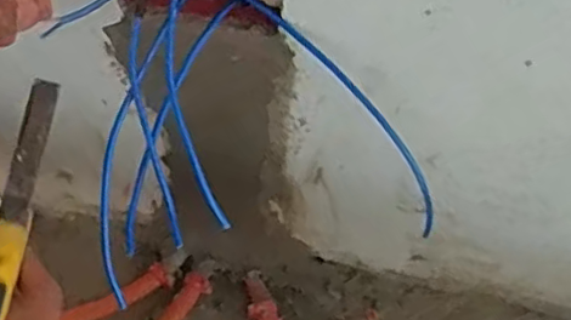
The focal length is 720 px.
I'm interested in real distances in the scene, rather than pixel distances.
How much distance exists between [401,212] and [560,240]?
0.411ft

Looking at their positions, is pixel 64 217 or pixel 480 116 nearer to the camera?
pixel 480 116

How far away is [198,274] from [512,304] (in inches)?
12.63

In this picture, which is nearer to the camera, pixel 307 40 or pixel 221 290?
pixel 307 40

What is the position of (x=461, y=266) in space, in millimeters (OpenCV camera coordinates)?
(163, 99, 683)

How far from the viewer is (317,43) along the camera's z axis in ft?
1.356

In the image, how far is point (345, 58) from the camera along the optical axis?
16.63 inches

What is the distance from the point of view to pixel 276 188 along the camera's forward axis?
60.7 centimetres

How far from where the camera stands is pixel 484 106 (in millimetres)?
442

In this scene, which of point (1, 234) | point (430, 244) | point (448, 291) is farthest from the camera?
point (448, 291)

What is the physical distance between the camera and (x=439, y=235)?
0.634m

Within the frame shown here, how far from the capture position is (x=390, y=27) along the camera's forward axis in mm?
390

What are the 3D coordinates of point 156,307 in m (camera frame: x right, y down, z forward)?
(-0.137, 0.157, 0.756)

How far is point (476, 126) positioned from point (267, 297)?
0.368 metres

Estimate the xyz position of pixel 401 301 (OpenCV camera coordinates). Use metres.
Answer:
(0.118, 0.145, 0.744)

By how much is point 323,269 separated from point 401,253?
0.101 meters

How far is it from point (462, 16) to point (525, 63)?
51 mm

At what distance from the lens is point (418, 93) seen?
0.441 m

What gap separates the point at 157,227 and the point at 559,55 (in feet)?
1.594

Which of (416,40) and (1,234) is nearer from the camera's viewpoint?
(1,234)

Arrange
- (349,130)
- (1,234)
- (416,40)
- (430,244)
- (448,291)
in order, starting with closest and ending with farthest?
(1,234)
(416,40)
(349,130)
(430,244)
(448,291)

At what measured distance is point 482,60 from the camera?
15.79 inches

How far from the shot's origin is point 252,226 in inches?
29.91
